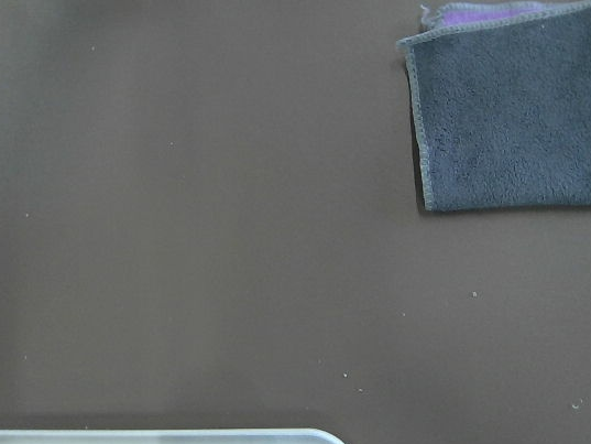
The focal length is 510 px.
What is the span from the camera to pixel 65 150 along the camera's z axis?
391 mm

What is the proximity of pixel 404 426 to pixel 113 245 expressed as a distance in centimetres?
23.7

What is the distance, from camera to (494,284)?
0.31 m

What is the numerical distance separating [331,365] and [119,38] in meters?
0.29

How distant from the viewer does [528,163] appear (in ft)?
1.00

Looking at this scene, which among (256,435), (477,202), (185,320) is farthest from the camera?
(185,320)

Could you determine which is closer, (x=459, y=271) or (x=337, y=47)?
(x=459, y=271)

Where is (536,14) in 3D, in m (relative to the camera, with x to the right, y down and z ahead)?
(0.148, -0.127, 0.314)

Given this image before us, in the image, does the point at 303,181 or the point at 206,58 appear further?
the point at 206,58

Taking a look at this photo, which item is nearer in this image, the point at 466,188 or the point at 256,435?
the point at 466,188

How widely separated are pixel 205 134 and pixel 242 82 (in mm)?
46

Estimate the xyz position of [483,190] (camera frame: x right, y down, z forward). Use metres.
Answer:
(0.113, -0.019, 0.307)

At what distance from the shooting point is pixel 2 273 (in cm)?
39.3

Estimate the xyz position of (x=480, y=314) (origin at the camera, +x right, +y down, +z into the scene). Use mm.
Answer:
(114, 57, 313)

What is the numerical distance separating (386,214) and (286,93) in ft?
0.36

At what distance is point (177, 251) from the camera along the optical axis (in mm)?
362

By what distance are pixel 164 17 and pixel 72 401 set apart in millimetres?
292

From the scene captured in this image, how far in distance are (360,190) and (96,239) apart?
0.651 feet

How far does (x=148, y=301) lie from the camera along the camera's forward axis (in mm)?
364

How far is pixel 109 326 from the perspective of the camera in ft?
1.21

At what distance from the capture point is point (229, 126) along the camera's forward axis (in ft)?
1.19

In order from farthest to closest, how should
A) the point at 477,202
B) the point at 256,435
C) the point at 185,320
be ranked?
the point at 185,320, the point at 256,435, the point at 477,202

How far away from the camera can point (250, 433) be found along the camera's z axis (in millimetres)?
330
